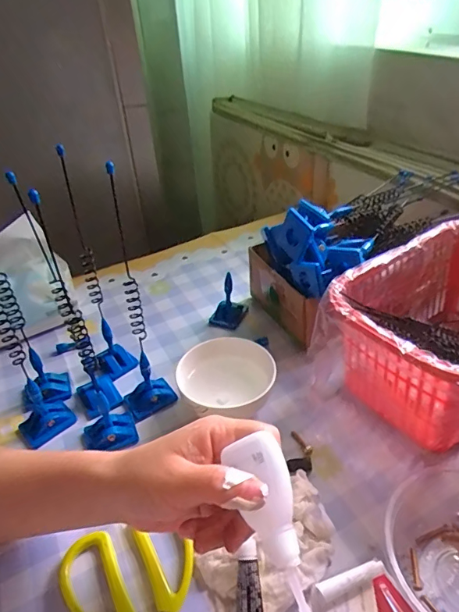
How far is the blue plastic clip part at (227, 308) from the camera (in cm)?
52.5
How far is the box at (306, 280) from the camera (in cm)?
49.5
